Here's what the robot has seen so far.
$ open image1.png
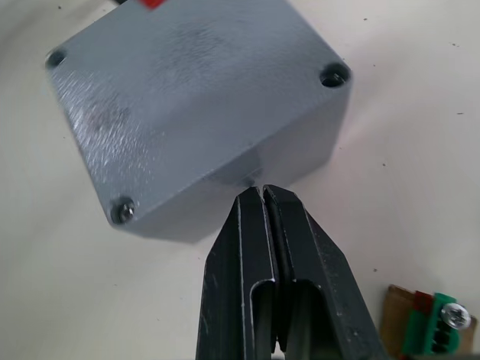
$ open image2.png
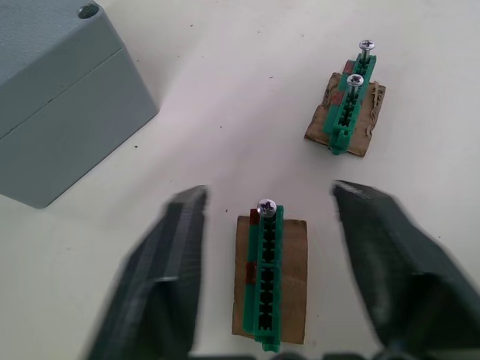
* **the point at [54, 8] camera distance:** 102 mm
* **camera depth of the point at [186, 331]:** 67 mm
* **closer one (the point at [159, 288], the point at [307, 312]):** The point at [159, 288]
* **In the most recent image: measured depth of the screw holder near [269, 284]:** 101 mm
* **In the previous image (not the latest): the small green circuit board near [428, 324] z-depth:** 102 mm
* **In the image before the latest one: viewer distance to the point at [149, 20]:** 102 mm
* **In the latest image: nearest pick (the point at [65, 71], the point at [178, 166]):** The point at [65, 71]
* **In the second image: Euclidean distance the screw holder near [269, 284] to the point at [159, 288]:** 50 mm
